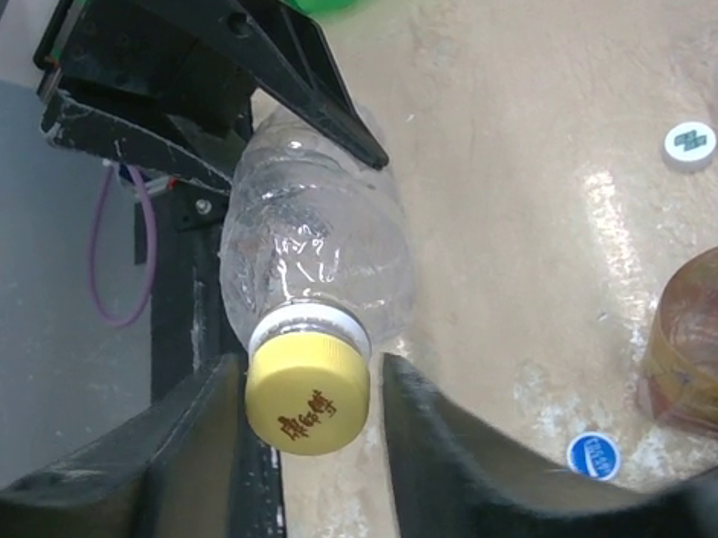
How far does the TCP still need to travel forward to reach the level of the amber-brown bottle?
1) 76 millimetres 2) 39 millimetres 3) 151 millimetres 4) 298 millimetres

2

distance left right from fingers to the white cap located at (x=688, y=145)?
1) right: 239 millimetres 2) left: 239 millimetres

1

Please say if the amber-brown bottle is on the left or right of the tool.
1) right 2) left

1

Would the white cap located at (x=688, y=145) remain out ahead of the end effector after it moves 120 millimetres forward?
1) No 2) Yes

2

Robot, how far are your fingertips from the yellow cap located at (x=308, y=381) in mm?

17 millimetres

